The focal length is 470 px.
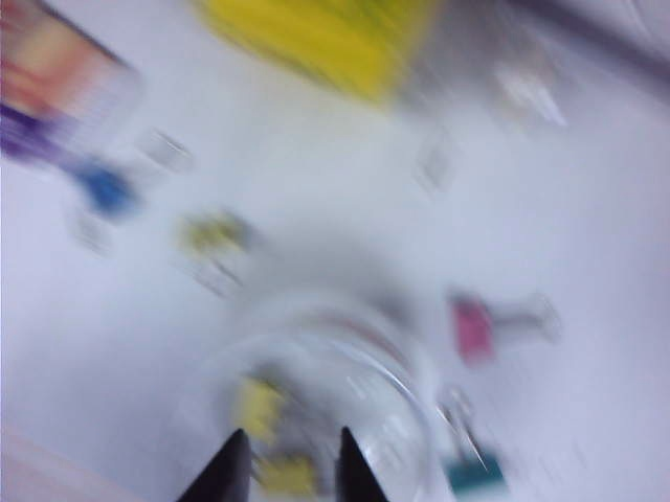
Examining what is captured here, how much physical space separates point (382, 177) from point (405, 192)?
1.3 cm

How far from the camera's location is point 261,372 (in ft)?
0.770

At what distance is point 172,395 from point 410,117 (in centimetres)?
18.0

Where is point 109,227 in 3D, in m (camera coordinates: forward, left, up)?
(0.234, 0.113, 0.011)

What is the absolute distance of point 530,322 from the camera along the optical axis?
0.230 meters

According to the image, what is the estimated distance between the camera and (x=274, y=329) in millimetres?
234

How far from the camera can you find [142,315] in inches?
9.27

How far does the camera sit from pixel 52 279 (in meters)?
0.236

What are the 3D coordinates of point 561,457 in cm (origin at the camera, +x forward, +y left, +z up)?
(23.3, -10.7, -10.1)

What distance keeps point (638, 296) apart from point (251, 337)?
0.187 metres

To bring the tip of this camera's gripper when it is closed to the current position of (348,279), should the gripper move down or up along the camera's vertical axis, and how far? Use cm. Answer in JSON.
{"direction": "up", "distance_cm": 2.2}

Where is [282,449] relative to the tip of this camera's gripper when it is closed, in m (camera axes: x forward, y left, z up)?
(0.140, 0.020, -0.061)

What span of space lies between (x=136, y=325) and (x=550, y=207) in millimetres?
209

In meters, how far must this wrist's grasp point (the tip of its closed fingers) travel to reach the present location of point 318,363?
0.139

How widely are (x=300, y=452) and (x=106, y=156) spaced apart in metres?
0.173

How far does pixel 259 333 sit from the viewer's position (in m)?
0.234

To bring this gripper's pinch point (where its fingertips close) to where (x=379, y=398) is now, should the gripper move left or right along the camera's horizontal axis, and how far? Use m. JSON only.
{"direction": "right", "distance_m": 0.028}

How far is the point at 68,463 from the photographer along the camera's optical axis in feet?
0.788

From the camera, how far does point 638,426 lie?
0.757ft

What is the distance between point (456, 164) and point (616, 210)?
0.078 metres

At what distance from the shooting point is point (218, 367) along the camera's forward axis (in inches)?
9.27

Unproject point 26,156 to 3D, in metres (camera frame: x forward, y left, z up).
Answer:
(0.231, 0.152, 0.045)
